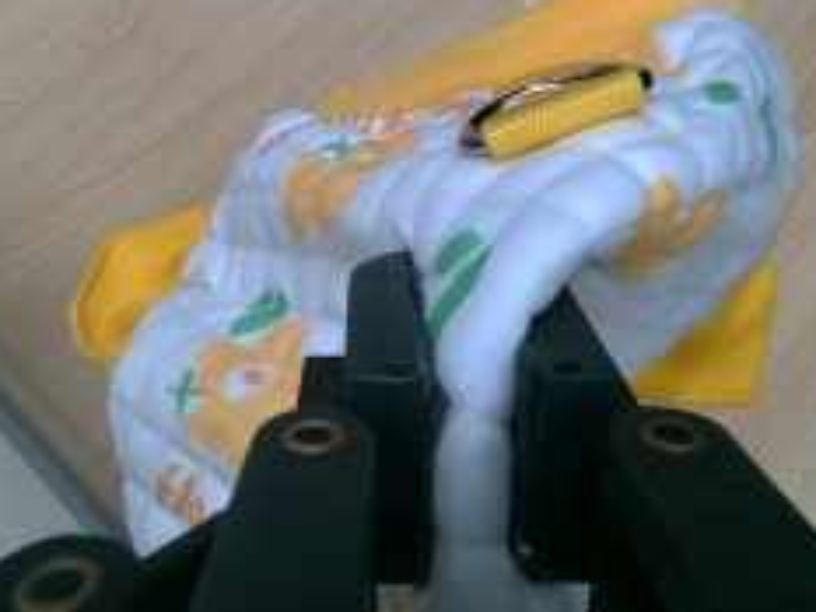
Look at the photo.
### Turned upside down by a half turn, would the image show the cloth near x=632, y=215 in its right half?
no

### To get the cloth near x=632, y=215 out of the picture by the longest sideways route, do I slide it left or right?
left

